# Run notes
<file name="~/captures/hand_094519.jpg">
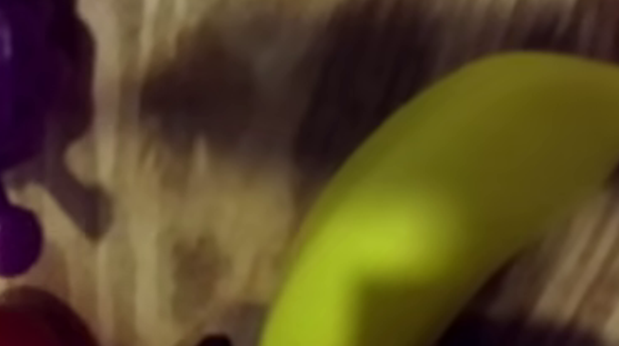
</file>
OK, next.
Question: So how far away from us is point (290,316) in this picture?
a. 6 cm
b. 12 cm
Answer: b.

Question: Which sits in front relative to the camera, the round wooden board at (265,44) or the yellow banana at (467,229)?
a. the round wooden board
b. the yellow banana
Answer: b.

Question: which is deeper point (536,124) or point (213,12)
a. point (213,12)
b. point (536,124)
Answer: a.

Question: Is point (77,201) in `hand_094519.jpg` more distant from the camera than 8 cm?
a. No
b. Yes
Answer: b.

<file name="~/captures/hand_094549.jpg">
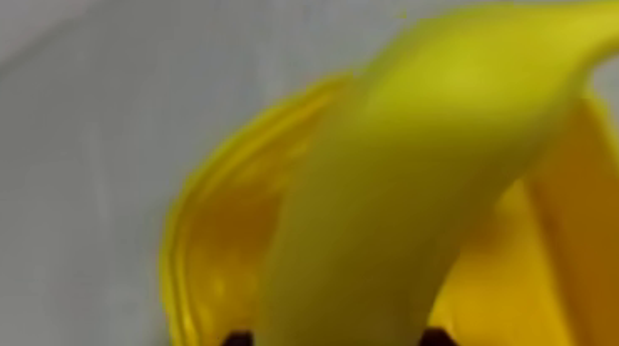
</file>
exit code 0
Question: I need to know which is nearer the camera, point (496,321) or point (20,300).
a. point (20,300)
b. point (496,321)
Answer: b.

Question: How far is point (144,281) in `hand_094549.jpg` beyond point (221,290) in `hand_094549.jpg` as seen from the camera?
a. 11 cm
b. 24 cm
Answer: a.

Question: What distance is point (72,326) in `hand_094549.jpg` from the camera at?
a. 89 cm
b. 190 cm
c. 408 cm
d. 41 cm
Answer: d.

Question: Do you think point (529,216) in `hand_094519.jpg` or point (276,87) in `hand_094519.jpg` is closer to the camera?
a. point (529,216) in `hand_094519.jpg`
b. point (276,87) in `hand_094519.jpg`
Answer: a.

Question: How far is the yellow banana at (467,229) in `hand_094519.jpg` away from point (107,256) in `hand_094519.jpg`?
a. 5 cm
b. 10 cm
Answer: b.

